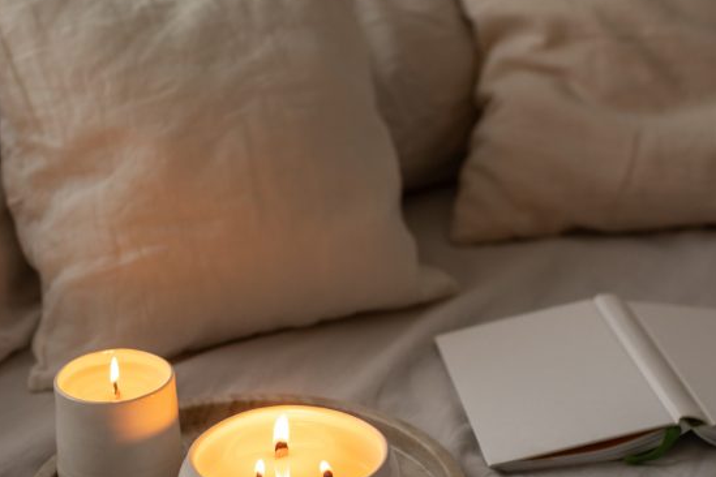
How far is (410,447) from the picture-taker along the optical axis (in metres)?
1.04

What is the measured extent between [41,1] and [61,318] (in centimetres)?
30

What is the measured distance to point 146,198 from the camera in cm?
120

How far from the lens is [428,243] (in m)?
1.51

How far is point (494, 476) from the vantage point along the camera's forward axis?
1034 mm

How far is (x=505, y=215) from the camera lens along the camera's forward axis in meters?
1.51

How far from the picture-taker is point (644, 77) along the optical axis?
60.9 inches

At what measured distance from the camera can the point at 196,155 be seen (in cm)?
121

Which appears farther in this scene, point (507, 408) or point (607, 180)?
point (607, 180)

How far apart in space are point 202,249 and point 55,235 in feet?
0.46

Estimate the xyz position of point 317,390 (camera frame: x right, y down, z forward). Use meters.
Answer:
(-0.04, 0.13, 1.17)

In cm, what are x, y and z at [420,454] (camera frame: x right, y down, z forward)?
(5, 17, 103)

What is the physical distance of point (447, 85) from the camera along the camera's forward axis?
5.19ft

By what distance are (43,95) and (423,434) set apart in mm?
489

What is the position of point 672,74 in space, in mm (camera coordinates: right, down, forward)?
(368, -192, 1555)

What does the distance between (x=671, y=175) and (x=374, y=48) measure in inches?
14.5

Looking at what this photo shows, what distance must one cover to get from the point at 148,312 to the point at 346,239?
203 millimetres

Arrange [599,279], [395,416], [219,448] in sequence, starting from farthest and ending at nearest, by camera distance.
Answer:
1. [599,279]
2. [395,416]
3. [219,448]

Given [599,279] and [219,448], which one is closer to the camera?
[219,448]

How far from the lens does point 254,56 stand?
127 cm

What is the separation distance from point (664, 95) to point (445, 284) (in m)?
0.39

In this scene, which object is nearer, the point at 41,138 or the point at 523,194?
the point at 41,138

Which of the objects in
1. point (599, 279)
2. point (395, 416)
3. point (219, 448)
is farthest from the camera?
point (599, 279)
